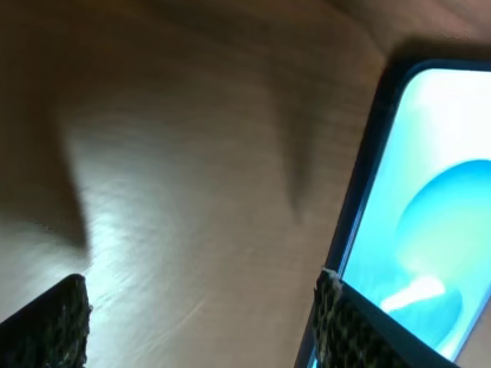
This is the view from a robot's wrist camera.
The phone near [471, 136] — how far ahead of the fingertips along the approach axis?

31 mm in the pointing direction.

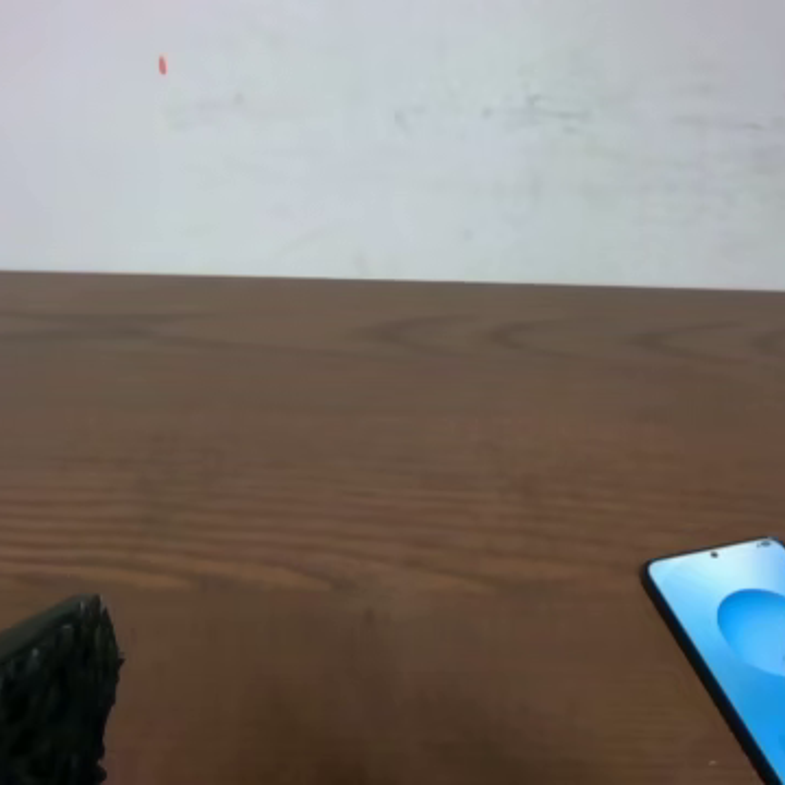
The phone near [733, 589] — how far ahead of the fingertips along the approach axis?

171 mm in the pointing direction.

